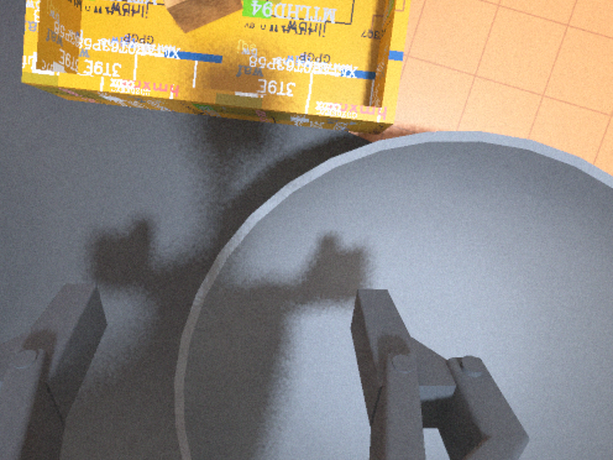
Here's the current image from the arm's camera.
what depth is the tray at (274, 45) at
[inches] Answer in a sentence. Seen from the camera, the tray at (274, 45) lies at a depth of 7.4in.
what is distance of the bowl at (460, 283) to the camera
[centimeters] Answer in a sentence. The distance from the camera to the bowl at (460, 283) is 19.7cm.
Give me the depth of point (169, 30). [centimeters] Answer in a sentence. From the viewpoint of this photo, point (169, 30) is 18.7cm away.
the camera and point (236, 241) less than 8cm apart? no
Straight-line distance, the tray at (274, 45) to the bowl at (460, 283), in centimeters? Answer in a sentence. The real-world distance between the tray at (274, 45) and the bowl at (460, 283) is approximately 13.2cm.
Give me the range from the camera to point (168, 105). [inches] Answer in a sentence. The estimated depth of point (168, 105) from the camera is 7.0in.
